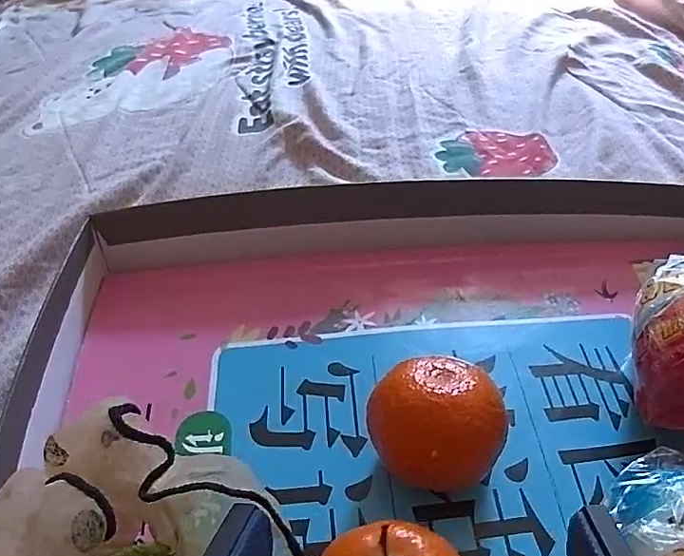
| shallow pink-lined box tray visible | True |
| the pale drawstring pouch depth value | 9.5 cm |
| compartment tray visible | False |
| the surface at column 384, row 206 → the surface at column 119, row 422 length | 15.9 cm |
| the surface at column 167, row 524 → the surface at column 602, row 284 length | 20.0 cm |
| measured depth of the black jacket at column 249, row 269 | Not in frame |
